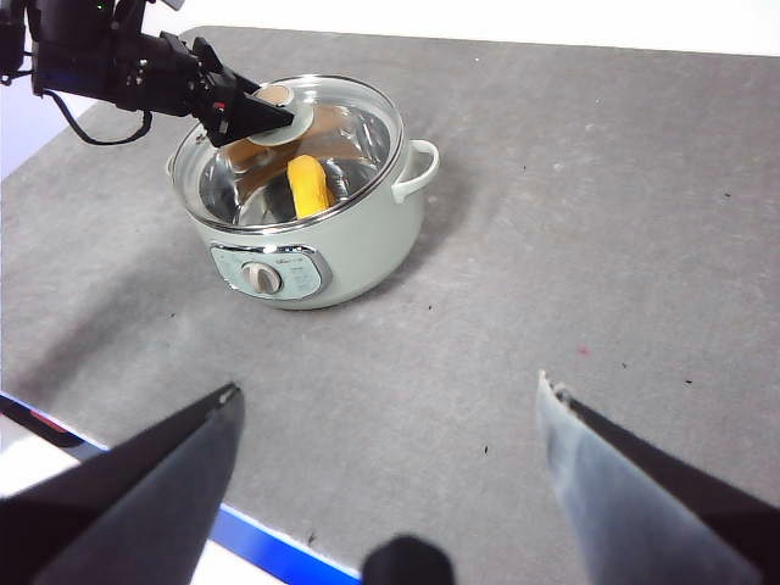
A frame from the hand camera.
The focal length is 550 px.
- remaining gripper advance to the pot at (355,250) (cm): 39.6
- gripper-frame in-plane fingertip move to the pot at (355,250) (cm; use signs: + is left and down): 4.3, 8.1
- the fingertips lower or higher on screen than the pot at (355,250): lower
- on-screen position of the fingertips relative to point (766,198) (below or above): below
